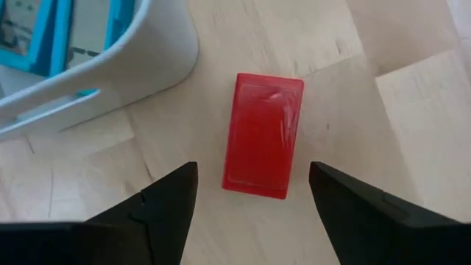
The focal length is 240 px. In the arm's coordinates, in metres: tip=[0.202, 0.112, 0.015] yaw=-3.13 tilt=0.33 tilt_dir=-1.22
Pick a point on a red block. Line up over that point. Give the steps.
Red block: at (263, 135)
Going straight down, the gripper lands at: (257, 168)
Offset right in the image ≈ 0.002 m
Offset up in the image ≈ 0.016 m
Image right, in the arm's axes = (cos(yaw), sin(yaw)) = (cos(-3.13), sin(-3.13)) = (-1.000, -0.012)
Image up, in the arm's axes = (-sin(yaw), cos(yaw)) = (0.012, -1.000)
Move = offset right * image right + offset up * image up = 0.002 * (-1.000, -0.012) + 0.016 * (0.012, -1.000) = (-0.002, -0.016) m
Goal = tip + move = (0.202, 0.112) + (-0.002, -0.016) = (0.200, 0.096) m
Distance to move = sqrt((-0.002)^2 + (-0.016)^2) = 0.016 m
Lined up already (within 0.02 m)? 0.016 < 0.02, so yes
